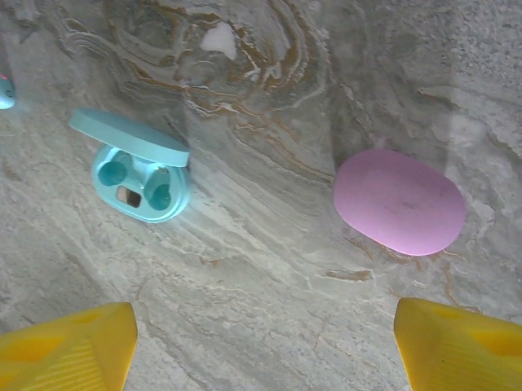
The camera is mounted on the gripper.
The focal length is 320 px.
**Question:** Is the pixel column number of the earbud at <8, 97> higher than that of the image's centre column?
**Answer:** no

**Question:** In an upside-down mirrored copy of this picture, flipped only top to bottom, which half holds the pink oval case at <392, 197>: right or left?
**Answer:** right

